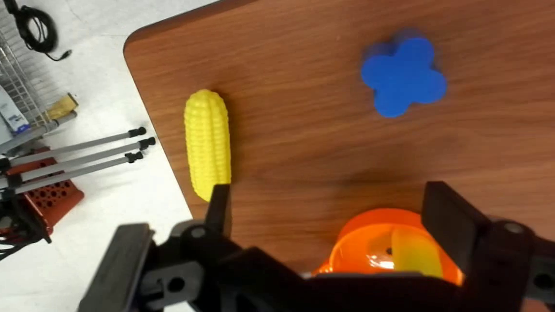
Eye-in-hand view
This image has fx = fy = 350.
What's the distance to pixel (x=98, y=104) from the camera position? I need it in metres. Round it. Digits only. 1.20
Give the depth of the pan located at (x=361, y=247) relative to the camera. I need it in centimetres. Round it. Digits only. 28
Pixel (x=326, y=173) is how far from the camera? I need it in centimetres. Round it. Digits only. 27
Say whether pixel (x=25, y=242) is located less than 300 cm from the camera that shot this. Yes
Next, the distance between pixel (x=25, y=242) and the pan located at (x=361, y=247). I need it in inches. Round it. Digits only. 55
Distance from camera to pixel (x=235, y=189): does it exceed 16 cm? Yes
